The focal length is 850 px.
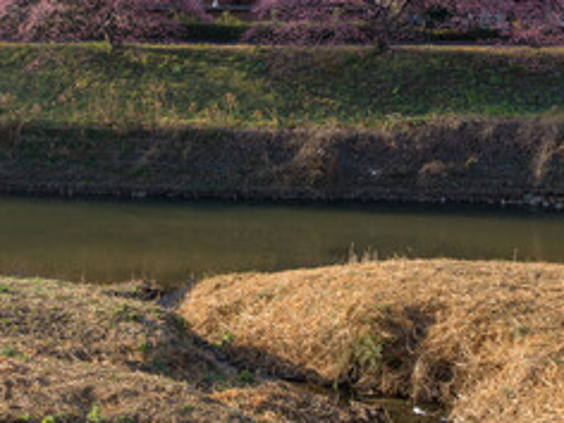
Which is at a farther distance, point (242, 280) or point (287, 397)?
point (242, 280)

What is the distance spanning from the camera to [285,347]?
1140 cm

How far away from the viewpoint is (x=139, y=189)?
77.7 ft

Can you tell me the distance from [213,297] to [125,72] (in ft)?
59.1

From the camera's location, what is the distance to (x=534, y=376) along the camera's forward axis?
9738mm

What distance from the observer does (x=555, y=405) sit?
9.22m

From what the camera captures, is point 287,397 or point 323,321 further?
point 323,321

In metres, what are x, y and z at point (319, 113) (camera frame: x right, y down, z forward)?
(1.15, -3.16, 27.48)

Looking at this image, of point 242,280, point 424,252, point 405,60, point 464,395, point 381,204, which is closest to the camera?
point 464,395

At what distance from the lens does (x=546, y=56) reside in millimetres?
30813

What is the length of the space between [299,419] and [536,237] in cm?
1295

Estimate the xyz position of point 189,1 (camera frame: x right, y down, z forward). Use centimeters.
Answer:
(-357, -820, 3247)

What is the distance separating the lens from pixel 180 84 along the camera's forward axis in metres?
29.0

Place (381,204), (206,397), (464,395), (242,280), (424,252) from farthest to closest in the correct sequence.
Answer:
1. (381,204)
2. (424,252)
3. (242,280)
4. (464,395)
5. (206,397)

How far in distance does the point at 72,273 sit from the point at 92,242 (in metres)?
2.56

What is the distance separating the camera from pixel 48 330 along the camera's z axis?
1027cm

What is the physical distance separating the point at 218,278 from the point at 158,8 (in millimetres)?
20124

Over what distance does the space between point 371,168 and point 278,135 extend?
2878mm

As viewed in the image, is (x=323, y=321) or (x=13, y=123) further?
(x=13, y=123)

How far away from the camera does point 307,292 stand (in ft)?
41.3

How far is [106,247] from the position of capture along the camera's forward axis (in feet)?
59.8

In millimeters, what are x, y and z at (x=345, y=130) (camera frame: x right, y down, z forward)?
(1835, -2439, 25600)

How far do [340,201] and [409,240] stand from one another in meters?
4.18
